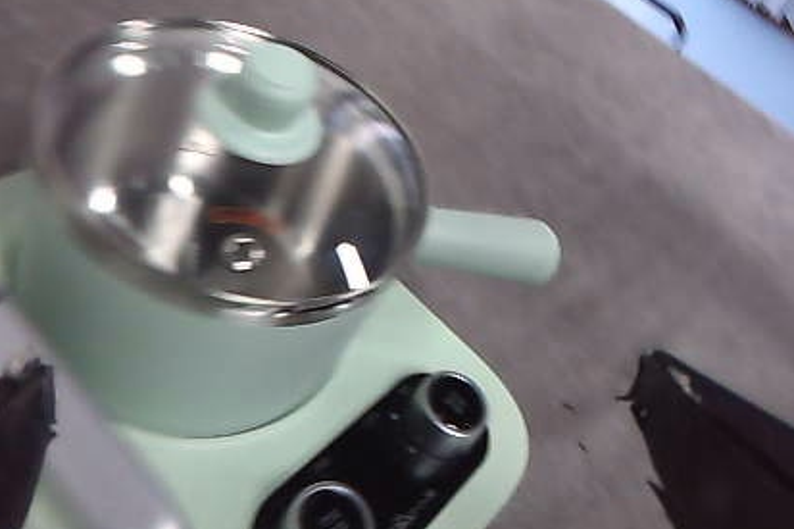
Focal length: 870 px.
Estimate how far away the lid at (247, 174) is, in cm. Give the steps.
Actual size ≈ 15.4 cm
Edges: (38, 104), (420, 232)
Apparent size = √((420 − 38)² + (232 − 104)²) = 403 px
Distance from the camera = focal length × actual size ÷ apparent size = 870 × 15.4 ÷ 403 = 33.2 cm
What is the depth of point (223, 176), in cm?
32.0
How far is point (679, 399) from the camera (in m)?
0.106
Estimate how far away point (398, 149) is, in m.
0.377
